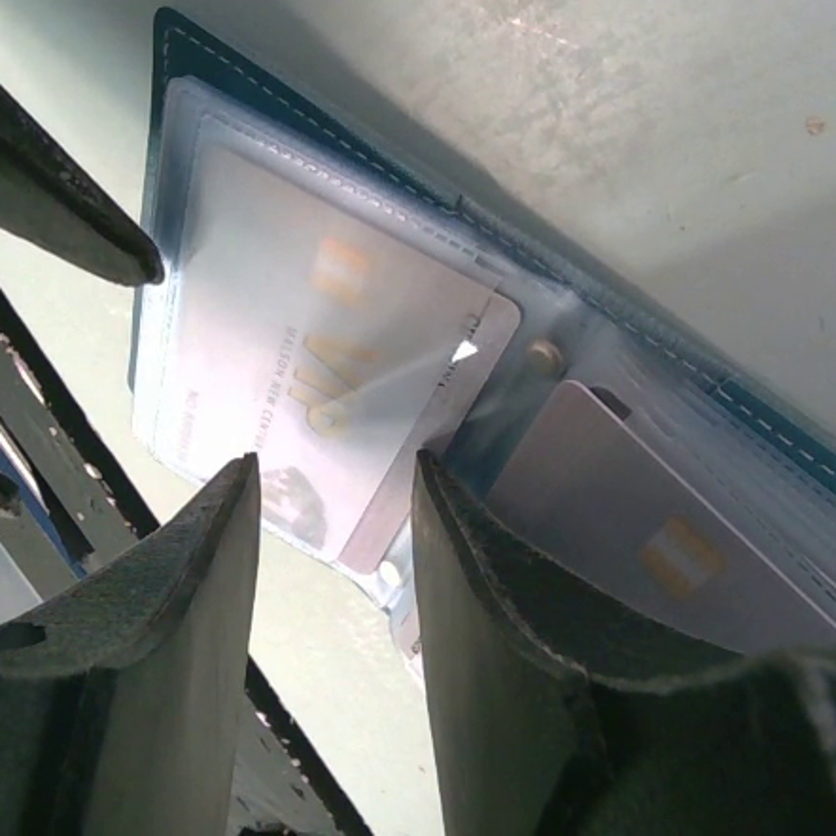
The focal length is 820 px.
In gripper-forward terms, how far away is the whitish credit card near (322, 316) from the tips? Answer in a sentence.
In the gripper's forward direction, the gap from the tips to the whitish credit card near (322, 316) measures 1 centimeter.
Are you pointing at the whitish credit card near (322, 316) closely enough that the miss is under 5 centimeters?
yep
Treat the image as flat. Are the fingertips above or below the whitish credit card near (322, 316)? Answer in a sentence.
In the image, the fingertips are below the whitish credit card near (322, 316).
